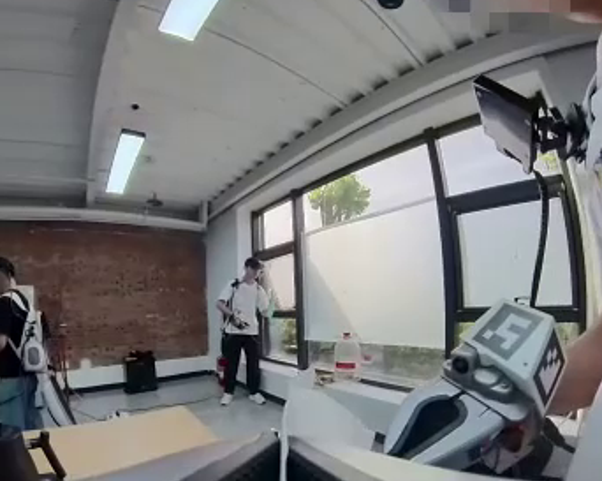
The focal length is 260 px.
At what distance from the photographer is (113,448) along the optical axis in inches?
20.33

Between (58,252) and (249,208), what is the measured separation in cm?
279.0

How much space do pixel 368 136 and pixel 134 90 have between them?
1954 mm

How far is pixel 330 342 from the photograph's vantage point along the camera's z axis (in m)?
2.719

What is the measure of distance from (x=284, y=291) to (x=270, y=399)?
4.576 feet

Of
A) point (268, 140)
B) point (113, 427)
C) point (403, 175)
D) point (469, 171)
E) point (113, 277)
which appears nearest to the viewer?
point (113, 427)

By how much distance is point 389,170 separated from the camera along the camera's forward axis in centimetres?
252.2

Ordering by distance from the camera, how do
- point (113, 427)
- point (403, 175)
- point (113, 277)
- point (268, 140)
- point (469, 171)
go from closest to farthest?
point (113, 427)
point (469, 171)
point (403, 175)
point (268, 140)
point (113, 277)

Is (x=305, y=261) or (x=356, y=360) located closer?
(x=356, y=360)

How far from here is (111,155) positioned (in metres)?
2.587

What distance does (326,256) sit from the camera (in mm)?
2944

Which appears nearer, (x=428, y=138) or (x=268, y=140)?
(x=428, y=138)

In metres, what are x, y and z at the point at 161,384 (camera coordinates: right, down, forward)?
(-2.091, 2.066, 3.210)

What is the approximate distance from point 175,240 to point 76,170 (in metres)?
1.852

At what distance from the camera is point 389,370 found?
7.094 ft

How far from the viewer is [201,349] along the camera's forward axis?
3939mm

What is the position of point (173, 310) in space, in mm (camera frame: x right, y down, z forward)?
(-2029, 1054, 3820)

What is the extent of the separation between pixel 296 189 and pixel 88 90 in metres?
2.369

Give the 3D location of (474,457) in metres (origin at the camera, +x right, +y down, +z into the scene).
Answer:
(0.149, 0.165, 0.151)

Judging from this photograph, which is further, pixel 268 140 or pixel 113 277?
pixel 113 277

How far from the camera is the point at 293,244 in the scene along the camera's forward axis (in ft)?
10.804

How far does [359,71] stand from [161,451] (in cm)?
255.3

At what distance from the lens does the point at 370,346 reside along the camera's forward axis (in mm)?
2360
